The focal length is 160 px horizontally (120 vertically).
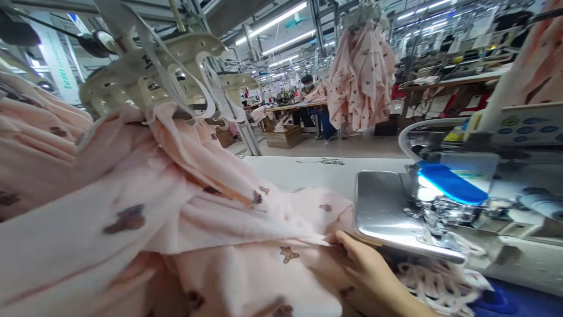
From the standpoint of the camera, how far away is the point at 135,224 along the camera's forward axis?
131mm

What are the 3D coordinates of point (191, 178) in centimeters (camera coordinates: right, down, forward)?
(-15.4, 4.6, 24.3)

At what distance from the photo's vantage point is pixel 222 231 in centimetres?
21.5

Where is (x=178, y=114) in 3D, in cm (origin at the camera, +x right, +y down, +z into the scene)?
(-16.6, -9.6, 22.8)

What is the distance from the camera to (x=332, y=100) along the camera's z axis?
1.720 m

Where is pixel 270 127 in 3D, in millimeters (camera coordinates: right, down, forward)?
(-219, -761, 2932)

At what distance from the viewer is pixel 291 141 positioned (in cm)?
245.6

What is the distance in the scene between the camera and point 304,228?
359 mm

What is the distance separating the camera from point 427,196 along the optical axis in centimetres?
25.2

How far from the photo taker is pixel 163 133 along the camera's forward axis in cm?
19.5

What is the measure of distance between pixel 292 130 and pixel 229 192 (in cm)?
235.5

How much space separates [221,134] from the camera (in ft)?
8.057

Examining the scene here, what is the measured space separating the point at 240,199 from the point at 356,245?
199 mm

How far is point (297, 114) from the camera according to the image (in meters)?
2.822
